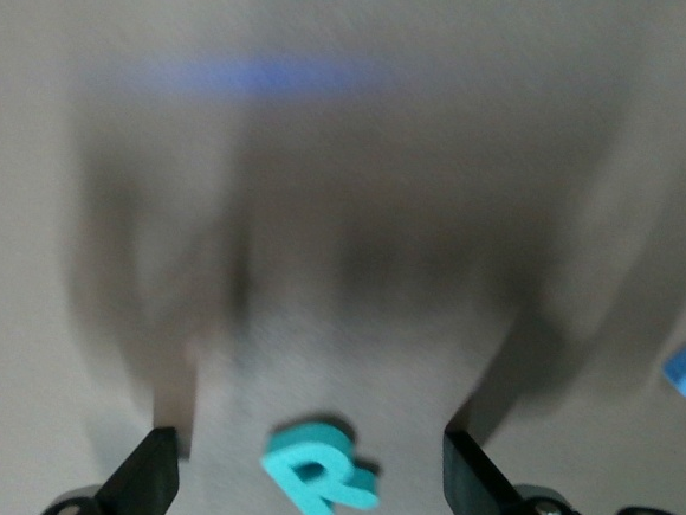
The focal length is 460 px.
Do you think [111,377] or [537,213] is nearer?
[537,213]

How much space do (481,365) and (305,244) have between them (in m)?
0.06

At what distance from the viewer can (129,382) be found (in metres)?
0.13

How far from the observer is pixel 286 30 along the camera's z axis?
91 millimetres

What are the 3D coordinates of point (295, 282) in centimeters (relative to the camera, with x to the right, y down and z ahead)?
(-1.2, 0.6, 11.5)

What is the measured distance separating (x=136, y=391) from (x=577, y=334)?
0.12m

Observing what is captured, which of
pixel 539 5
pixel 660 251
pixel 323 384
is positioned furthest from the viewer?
pixel 323 384

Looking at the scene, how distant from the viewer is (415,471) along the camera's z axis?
0.14 metres

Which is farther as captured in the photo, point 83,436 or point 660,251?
point 83,436

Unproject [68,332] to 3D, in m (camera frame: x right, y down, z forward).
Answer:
(-0.075, 0.020, 0.125)

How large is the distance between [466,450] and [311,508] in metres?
0.05

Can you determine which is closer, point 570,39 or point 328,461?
point 570,39

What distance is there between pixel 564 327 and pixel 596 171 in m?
0.04

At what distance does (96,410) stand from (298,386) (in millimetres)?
63

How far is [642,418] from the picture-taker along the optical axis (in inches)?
5.09

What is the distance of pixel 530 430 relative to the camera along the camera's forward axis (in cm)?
13.3

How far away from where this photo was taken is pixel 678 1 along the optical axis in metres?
0.09

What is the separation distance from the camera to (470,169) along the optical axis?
0.332 ft

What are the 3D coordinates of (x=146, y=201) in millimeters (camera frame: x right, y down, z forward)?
(-46, -13, 108)

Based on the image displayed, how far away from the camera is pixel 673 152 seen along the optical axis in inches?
3.85

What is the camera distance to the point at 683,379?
0.11m

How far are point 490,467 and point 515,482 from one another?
31 mm

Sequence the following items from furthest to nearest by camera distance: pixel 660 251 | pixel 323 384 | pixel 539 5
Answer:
pixel 323 384 > pixel 660 251 > pixel 539 5
